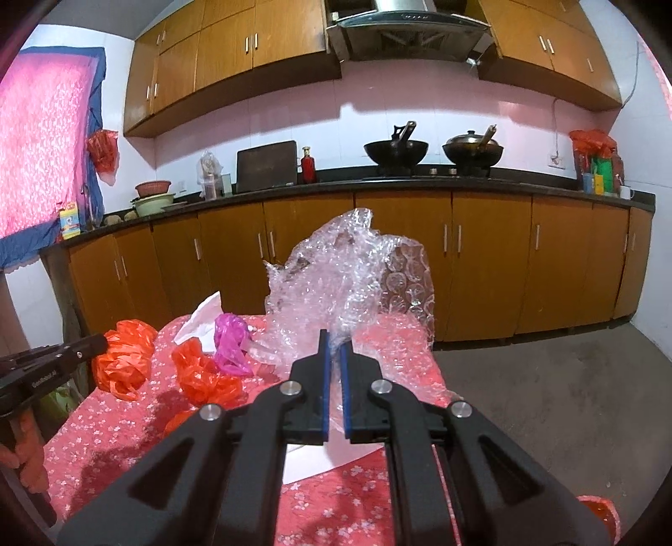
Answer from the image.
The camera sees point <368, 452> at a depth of 22 centimetres.
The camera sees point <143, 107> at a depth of 114 centimetres.
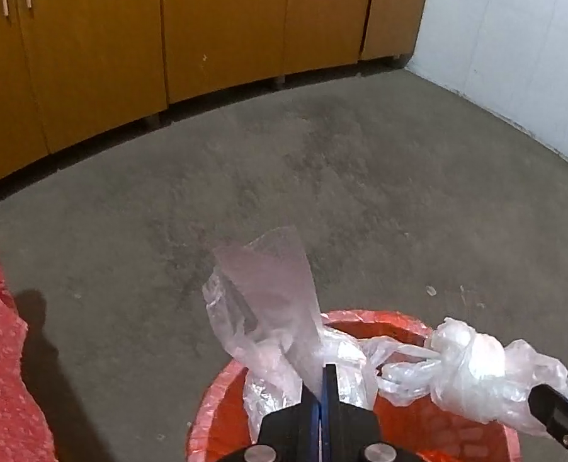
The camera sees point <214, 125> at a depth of 115 centimetres.
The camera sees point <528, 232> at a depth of 87 centimetres.
